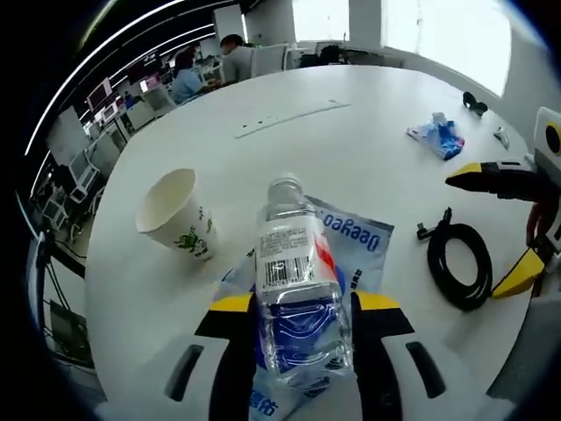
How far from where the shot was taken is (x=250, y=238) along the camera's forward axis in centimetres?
19.4

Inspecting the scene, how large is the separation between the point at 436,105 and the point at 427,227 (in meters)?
0.592

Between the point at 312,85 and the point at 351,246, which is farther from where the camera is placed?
the point at 312,85

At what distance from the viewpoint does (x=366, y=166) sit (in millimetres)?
248

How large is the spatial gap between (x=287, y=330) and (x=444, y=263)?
16.8 cm

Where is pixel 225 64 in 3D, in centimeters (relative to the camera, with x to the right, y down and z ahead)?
(-72.7, -151.1, 127.5)

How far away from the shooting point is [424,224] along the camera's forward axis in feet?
0.607

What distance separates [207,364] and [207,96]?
0.888 metres

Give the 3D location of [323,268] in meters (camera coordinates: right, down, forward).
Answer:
(0.015, 0.030, 0.104)

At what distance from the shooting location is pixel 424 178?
0.748ft

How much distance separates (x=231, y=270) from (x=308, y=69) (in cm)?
95.2

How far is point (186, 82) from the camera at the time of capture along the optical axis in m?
1.272

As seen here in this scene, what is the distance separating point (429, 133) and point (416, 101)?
32.6 centimetres

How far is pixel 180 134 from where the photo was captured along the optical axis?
39.2 centimetres

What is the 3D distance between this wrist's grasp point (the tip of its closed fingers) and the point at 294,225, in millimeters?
44

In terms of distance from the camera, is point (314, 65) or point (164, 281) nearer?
point (164, 281)

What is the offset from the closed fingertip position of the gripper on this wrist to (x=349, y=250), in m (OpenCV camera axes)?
(0.050, -0.019, 0.045)

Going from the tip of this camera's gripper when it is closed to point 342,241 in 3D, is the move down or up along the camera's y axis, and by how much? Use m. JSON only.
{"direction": "up", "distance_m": 0.026}

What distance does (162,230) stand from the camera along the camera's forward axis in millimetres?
116

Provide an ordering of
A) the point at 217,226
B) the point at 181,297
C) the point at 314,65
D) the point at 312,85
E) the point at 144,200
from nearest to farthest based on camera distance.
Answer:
the point at 144,200
the point at 181,297
the point at 217,226
the point at 312,85
the point at 314,65

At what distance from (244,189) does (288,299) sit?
17.8 centimetres

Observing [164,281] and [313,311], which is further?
[164,281]

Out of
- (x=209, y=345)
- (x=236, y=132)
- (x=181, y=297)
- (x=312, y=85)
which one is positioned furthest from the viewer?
(x=312, y=85)

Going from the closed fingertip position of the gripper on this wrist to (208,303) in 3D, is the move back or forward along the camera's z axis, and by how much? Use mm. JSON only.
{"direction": "forward", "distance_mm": 28}

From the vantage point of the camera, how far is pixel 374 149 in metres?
0.271

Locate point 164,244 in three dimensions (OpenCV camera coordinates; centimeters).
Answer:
(-12.0, 2.5, 13.3)

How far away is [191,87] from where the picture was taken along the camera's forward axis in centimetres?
134.0
